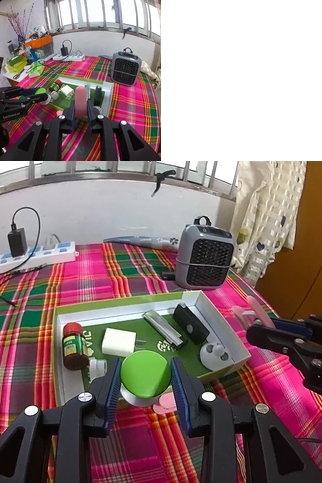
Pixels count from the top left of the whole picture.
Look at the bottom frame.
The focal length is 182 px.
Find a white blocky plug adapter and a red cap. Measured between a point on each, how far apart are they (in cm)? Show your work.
White blocky plug adapter: at (119, 342), depth ≈ 22.1 cm
Red cap: at (72, 328), depth ≈ 21.4 cm
Gap across the image ≈ 6.0 cm
Depth gap = 22.1 − 21.4 = 0.7 cm
Total distance = √(gap across the image² + depth gap²) = √(6.0² + 0.7²) = 6.0 cm
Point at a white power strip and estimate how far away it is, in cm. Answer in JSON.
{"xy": [33, 258], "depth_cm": 35.8}
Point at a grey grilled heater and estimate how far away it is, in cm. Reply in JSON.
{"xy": [204, 256], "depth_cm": 30.9}
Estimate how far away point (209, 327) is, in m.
0.290
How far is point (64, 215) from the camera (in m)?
0.491
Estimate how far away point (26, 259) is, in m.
0.350
